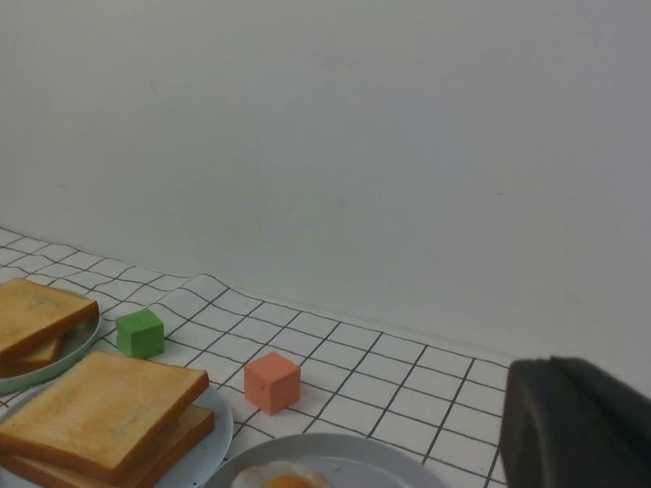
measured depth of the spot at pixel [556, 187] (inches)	22.7
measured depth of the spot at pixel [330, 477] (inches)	18.9
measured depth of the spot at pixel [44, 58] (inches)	30.0
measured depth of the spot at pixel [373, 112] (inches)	24.4
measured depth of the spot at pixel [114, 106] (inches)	29.3
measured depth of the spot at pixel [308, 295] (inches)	28.5
